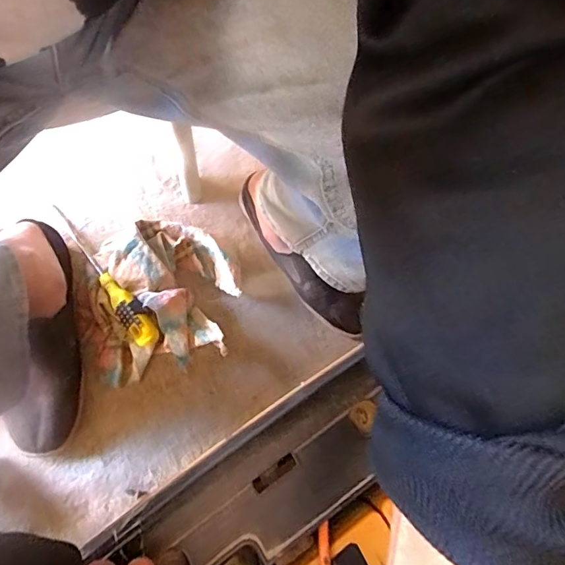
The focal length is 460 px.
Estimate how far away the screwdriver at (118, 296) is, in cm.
58.6
